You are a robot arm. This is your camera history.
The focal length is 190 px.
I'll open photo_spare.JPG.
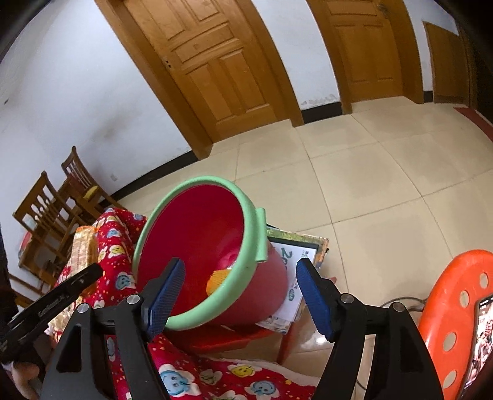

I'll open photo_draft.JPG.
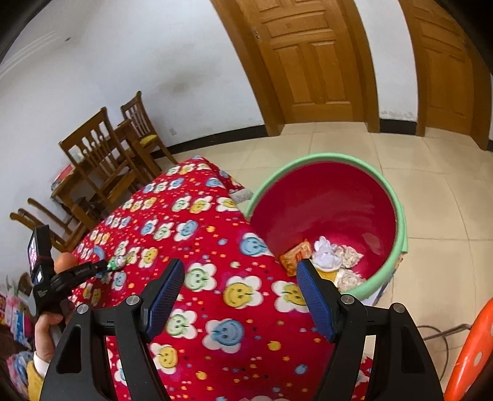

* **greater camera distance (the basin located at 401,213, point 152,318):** The basin located at 401,213
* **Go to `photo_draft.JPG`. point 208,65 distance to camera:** 49 inches
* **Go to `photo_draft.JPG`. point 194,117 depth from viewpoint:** 69 inches
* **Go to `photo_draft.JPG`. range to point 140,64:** 53 inches
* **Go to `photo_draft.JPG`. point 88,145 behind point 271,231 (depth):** 20 inches
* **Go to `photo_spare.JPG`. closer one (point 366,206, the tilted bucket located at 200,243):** The tilted bucket located at 200,243
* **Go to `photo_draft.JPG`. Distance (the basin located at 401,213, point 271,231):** 9 inches
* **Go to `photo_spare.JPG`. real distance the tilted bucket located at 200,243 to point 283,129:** 52 inches
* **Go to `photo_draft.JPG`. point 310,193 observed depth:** 14 inches
